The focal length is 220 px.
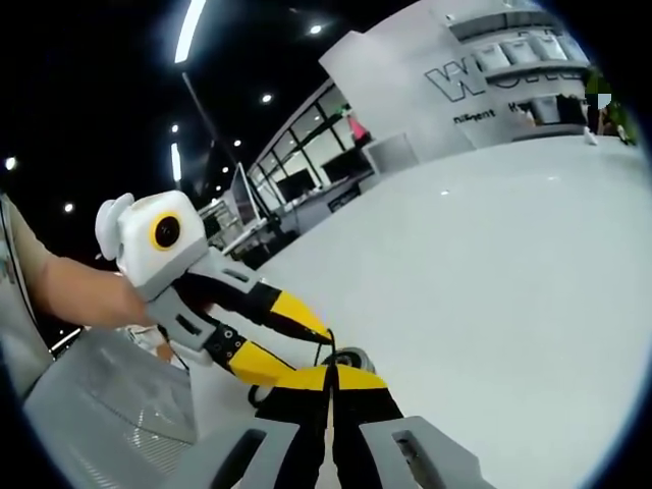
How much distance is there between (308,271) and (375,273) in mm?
167

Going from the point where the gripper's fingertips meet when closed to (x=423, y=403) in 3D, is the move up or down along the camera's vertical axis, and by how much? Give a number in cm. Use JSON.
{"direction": "down", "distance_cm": 2.7}

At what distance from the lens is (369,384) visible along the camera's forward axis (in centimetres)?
8.1

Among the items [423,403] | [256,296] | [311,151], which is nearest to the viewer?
[423,403]

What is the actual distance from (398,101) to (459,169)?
76.97 inches

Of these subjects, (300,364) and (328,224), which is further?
(328,224)

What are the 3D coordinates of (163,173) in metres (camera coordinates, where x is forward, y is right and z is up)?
(2.498, -2.630, 1.360)

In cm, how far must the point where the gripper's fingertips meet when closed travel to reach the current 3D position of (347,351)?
2.6

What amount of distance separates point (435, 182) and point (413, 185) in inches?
3.94

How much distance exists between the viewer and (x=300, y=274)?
1.361ft

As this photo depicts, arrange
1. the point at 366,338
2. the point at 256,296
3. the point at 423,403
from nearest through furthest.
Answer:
the point at 423,403 < the point at 256,296 < the point at 366,338

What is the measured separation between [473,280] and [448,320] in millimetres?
52

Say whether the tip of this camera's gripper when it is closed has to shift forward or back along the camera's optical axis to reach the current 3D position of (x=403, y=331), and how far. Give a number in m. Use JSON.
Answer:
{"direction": "forward", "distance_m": 0.040}

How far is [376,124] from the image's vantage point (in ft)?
6.871

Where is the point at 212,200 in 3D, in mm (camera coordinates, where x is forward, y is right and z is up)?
(4220, -2602, 1317)

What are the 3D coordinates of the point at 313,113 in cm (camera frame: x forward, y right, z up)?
(308.7, -25.9, 249.0)

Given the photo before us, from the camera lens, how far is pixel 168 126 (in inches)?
66.76

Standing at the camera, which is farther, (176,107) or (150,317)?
(176,107)

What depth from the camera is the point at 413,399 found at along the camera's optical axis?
0.353 feet

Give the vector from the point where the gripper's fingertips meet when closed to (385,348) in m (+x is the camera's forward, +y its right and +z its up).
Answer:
(0.034, 0.042, -0.011)

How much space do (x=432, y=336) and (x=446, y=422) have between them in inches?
2.84

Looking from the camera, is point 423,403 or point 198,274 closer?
point 423,403

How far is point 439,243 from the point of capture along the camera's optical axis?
0.256 m

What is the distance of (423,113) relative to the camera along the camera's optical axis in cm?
175.9

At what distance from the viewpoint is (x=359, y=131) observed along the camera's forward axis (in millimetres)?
2164

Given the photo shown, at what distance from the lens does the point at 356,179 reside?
213.4 centimetres

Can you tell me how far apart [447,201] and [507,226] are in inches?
7.33
